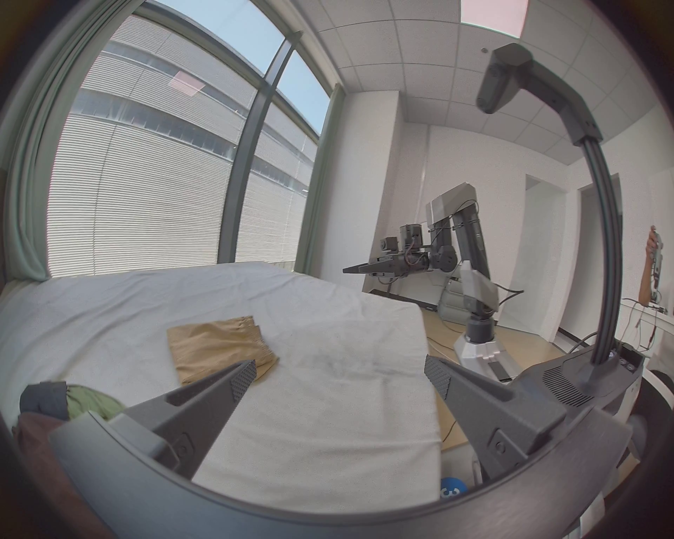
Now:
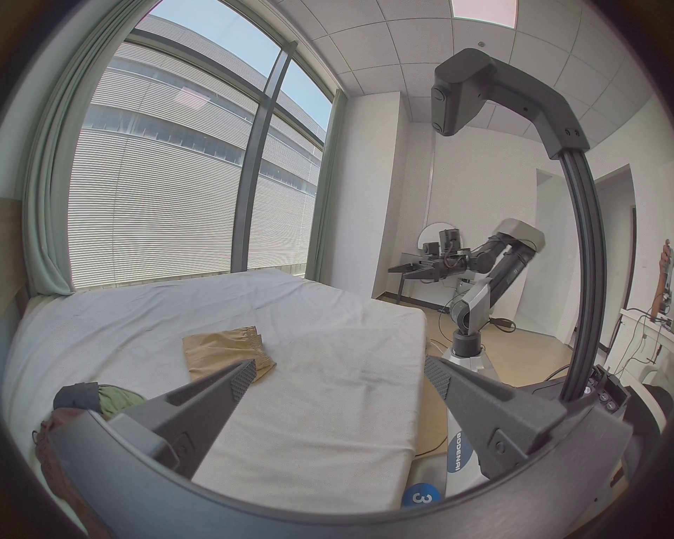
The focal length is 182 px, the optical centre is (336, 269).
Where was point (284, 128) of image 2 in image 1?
[278, 122]
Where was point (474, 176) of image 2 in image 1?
[464, 179]
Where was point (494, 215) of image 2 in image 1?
[482, 218]
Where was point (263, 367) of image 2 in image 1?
[265, 363]
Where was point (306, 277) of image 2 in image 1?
[297, 272]
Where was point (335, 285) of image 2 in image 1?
[327, 280]
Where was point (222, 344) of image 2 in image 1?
[215, 335]
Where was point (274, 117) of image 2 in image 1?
[272, 106]
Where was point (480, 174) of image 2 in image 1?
[470, 178]
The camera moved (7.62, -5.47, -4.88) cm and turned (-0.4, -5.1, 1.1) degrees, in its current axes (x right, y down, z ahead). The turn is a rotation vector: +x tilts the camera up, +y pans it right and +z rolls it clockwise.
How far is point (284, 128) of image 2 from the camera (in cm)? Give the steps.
Same point in image 1: (278, 122)
Lens distortion: too large to triangulate
Depth by eye ~ 163.8 cm
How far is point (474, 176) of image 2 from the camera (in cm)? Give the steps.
Same point in image 1: (464, 179)
Lens distortion: too large to triangulate
Depth by eye ~ 213.4 cm
